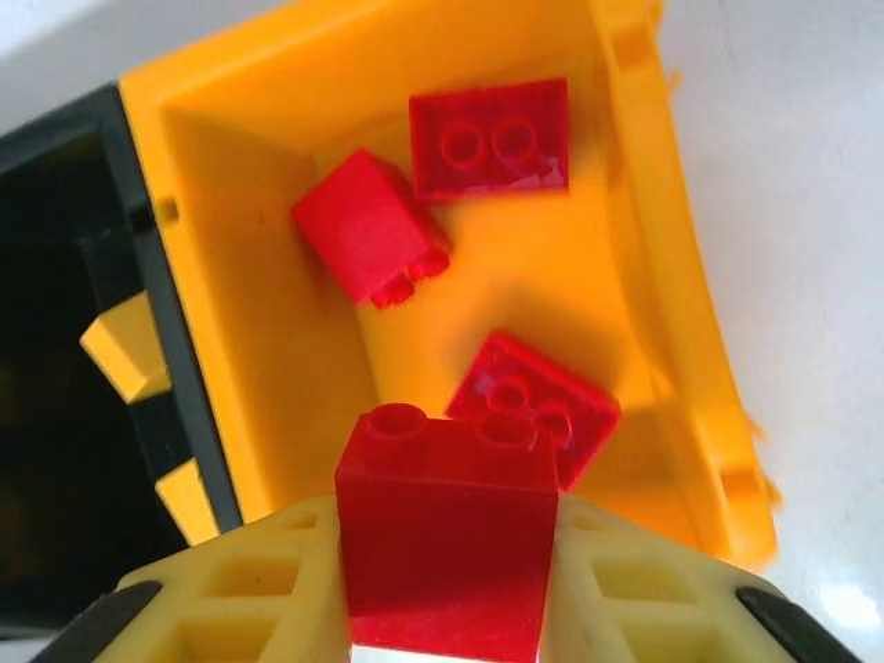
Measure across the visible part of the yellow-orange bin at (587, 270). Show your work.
True size ≈ 11.7 cm
Edges: (198, 354), (695, 245)
Size in the image = √((695 - 198)² + (354 - 245)²) = 509 px
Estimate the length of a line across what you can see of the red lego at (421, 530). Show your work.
True size ≈ 3.0 cm
Edges: (341, 522), (552, 543)
Size in the image = √((552 - 341)² + (543 - 522)²) = 212 px
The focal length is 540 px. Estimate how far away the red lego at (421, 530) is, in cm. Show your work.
Depth = focal length · true size / size in the image = 540 · 3.0 / 212 = 7.6 cm
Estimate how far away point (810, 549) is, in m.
0.178
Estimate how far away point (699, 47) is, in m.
0.166
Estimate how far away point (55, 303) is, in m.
0.221
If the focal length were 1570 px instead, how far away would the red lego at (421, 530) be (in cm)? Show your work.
Depth = focal length · true size / size in the image = 1570 · 3.0 / 212 = 22.2 cm
